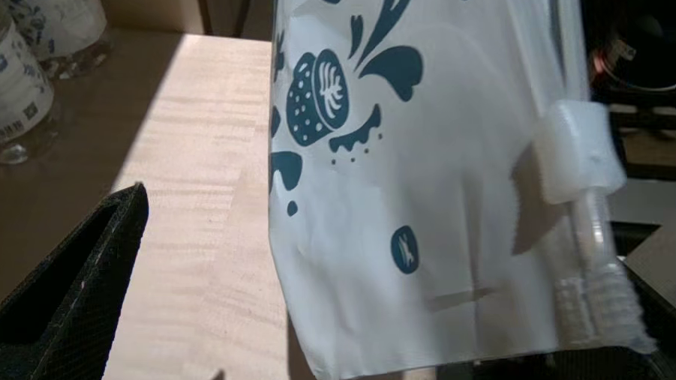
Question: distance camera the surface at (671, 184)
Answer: 49.1 cm

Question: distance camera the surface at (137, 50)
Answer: 37.6 cm

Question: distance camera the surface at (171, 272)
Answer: 26.8 cm

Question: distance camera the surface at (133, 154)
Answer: 31.6 cm

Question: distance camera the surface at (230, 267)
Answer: 27.2 cm

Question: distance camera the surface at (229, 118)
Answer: 33.8 cm

